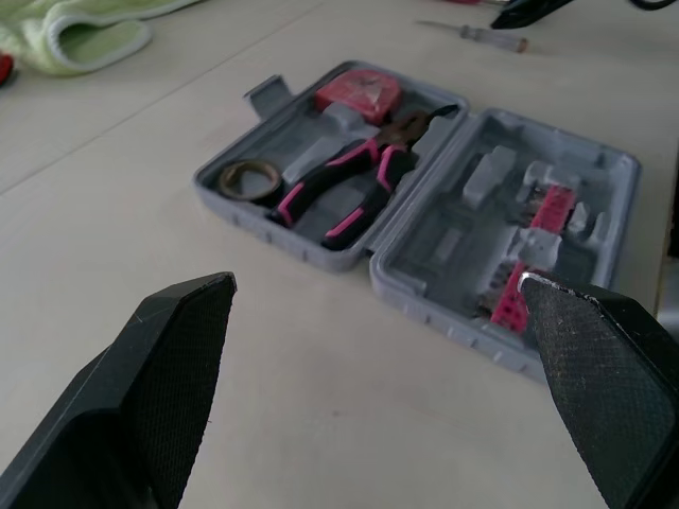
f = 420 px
Which is at less depth: the point at (406, 455) or the point at (578, 445)?
[A] the point at (406, 455)
[B] the point at (578, 445)
[B]
Please tell me the depth of the point at (331, 451) as seen from the camera.
[A] 124 millimeters
[B] 181 millimeters
[B]
Tell me the distance from the camera to the point at (425, 115).
[A] 471 millimeters
[B] 678 millimeters
[C] 977 millimeters
[D] 327 millimeters
[D]
Estimate how far from the lens the point at (177, 458) is.
[A] 269 millimeters
[B] 35 millimeters
[C] 69 millimeters
[D] 136 millimeters
[C]
Measure how far the point at (425, 115) and the point at (177, 458) are from each other.
[A] 310 millimeters
[B] 457 millimeters
[C] 675 millimeters
[A]
which is nearer, the point at (239, 172) or the point at (418, 444)
[A] the point at (418, 444)
[B] the point at (239, 172)
[A]
